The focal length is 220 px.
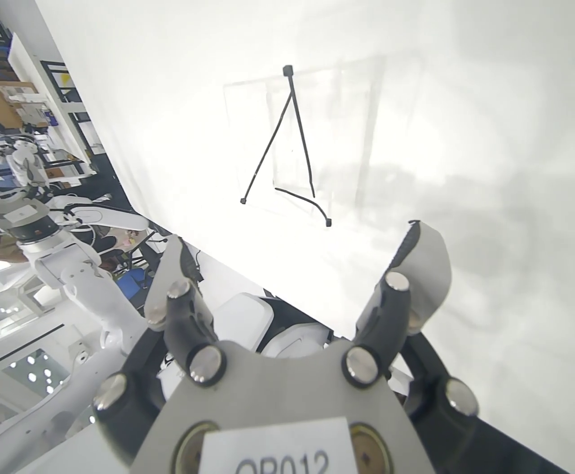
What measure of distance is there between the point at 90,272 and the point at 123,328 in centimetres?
23.2

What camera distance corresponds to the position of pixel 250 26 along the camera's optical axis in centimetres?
15.7

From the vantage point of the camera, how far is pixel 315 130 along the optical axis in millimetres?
163

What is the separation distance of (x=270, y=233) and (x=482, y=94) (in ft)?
0.683

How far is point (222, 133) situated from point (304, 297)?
8.85 inches

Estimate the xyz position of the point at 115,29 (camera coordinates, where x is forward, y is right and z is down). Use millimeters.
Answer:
(272, -245, -274)

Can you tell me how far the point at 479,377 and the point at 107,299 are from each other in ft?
2.440

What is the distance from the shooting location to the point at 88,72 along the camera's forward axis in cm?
39.2

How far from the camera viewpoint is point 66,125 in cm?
110.7

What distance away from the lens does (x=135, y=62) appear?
0.277 metres

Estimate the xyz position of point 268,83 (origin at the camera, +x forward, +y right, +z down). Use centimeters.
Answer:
(16.9, -1.9, -12.1)

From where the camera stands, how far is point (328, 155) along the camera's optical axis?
16.5 centimetres

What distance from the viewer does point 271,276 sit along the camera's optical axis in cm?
29.7

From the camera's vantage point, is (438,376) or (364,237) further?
(364,237)

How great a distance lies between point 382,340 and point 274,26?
20.4cm

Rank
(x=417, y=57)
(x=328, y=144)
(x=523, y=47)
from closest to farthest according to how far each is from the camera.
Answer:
(x=523, y=47)
(x=417, y=57)
(x=328, y=144)

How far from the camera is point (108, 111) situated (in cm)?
41.5

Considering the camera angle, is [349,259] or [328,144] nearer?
[328,144]

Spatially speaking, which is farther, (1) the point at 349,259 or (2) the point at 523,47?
(1) the point at 349,259

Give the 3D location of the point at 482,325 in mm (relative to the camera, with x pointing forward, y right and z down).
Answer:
(146, 137, 71)

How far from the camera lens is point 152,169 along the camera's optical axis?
404mm

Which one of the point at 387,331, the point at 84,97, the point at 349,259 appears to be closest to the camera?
the point at 387,331

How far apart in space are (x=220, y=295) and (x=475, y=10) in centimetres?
297.8
